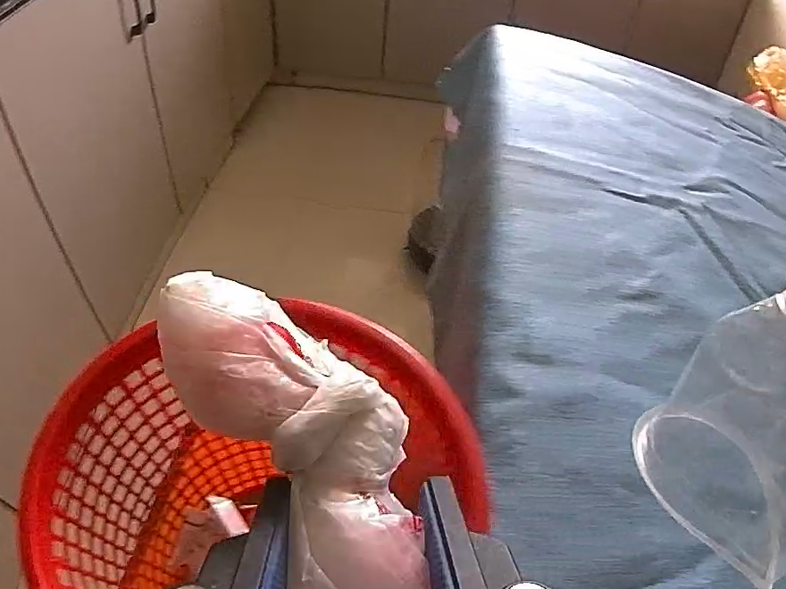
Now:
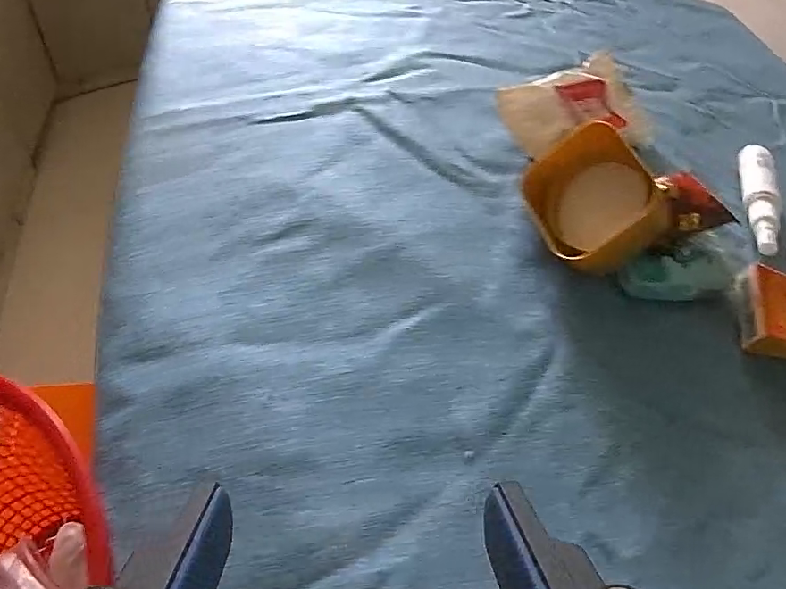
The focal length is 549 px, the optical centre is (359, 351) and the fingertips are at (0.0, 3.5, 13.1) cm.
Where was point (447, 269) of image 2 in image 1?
[746, 368]
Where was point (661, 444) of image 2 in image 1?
out of view
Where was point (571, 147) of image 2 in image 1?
out of view
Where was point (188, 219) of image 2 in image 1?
[559, 253]
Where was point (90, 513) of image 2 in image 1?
[476, 485]
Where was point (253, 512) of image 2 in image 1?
[613, 518]
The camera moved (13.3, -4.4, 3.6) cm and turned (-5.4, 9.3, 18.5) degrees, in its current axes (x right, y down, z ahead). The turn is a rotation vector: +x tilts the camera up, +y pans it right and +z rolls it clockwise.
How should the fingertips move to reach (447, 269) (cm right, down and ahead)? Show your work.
In image 1: (746, 368)
Lens distortion: too large to triangulate
Estimated depth ≈ 26.9 cm
Right of the camera = (x − centre x) × depth / focal length = (447 − 359) × 26.9 / 549 = 4.3 cm
Down from the camera = (y − centre y) × depth / focal length = (269 − 351) × 26.9 / 549 = -4.0 cm
From the fingertips = (right, down, depth) − fingertips = (4.3, -4.0, 26.9) − (0.0, 3.5, 13.1) = (4.3, -7.5, 13.8) cm
Is that point where the fingertips would close? no
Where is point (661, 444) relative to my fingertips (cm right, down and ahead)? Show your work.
In image 1: out of view, so can't triangulate
Estimated depth ≈ 22.6 cm
Right of the camera ≈ 14.1 cm
Down from the camera ≈ 4.4 cm
From the fingertips = (right, down, depth) − fingertips = (14.1, 4.4, 22.6) − (0.0, 3.5, 13.1) = (14.1, 0.9, 9.5) cm
Is that point where the fingertips would close? no
